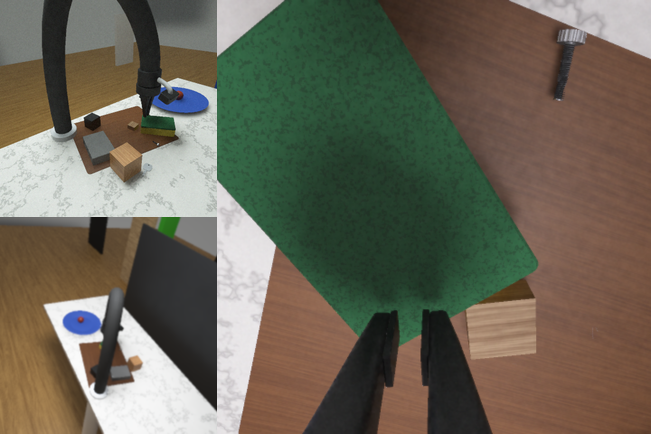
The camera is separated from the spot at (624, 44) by 124 mm.
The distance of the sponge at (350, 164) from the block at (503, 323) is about 93 mm.
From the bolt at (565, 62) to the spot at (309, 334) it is 163 mm.
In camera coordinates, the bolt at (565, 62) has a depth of 119 mm.
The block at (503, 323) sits 145 mm from the camera.
